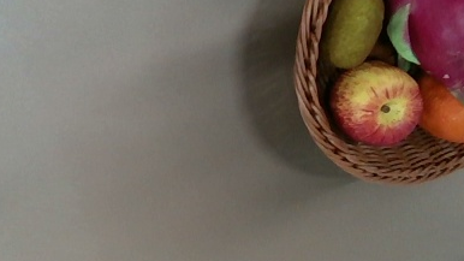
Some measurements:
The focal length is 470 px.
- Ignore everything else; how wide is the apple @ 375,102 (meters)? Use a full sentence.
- Width-wise, the apple @ 375,102 comes in at 0.074 m.
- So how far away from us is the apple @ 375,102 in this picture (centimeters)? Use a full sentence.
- The apple @ 375,102 sits 37.5 cm from the camera.
